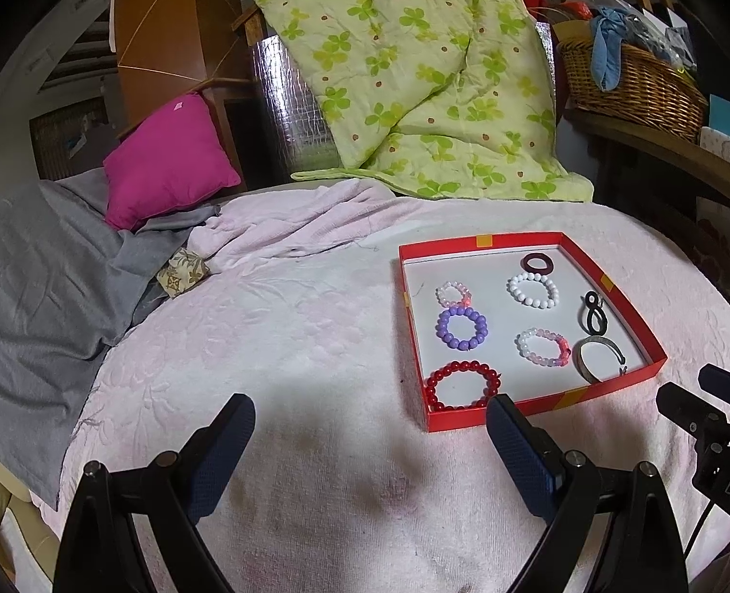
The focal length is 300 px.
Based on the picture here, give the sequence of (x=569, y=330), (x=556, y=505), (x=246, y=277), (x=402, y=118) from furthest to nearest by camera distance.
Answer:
1. (x=402, y=118)
2. (x=246, y=277)
3. (x=569, y=330)
4. (x=556, y=505)

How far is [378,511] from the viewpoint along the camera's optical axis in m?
0.170

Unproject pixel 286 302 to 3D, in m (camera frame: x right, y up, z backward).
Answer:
(-0.110, -0.007, -0.402)

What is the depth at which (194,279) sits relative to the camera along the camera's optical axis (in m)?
0.530

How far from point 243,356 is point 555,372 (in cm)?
33.7

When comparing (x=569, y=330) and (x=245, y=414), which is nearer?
(x=245, y=414)

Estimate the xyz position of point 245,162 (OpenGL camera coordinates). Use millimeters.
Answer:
(-390, 444, -847)

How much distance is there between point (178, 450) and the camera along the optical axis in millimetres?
226

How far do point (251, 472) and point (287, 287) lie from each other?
28.3cm

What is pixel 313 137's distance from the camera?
2.975 ft

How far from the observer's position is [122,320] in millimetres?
443

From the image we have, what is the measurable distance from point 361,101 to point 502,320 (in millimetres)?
774

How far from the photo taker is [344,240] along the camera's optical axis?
555 millimetres

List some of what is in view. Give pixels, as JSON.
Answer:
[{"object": "red bead bracelet", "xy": [462, 384]}, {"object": "shallow red tray", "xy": [411, 340]}, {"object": "silver bangle", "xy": [598, 357]}]

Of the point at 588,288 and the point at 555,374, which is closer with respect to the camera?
the point at 555,374

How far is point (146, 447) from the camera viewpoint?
229 mm

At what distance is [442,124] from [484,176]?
20.0 cm

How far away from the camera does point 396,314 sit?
34.3cm
